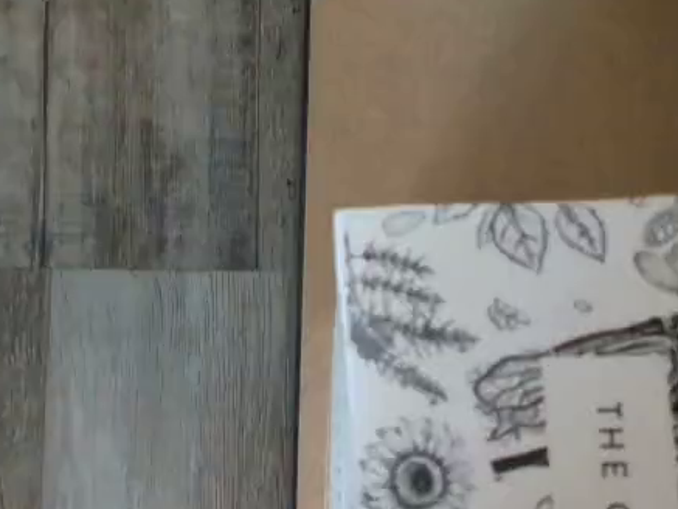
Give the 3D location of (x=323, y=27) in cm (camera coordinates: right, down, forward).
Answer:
(-0.5, -7.7, 31.7)

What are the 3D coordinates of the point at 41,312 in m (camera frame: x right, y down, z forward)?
(-0.118, 0.023, 0.368)

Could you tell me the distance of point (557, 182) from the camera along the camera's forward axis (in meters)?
0.313

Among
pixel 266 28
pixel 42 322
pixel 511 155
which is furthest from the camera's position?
pixel 266 28

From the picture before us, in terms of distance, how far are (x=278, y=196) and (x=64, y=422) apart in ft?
0.404

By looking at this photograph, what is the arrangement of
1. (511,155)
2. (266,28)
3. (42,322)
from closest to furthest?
(511,155) < (42,322) < (266,28)

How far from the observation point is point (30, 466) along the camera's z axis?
0.359 metres

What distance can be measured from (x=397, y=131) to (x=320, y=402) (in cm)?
9.3

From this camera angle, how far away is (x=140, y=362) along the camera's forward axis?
368 millimetres

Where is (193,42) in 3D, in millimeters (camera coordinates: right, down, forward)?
(-61, -88, 389)

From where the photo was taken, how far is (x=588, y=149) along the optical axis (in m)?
0.315

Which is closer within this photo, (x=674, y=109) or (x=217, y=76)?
(x=674, y=109)

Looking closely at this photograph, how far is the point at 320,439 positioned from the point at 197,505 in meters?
0.089

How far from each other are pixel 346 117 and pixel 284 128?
0.078m

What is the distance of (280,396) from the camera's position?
1.215 feet

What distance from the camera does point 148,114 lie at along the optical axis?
0.383 meters

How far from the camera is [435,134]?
1.027ft

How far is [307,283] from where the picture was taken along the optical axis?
30.6 centimetres

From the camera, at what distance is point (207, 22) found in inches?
15.39

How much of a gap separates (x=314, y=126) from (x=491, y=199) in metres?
0.064

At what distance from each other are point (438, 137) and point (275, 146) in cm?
9.4
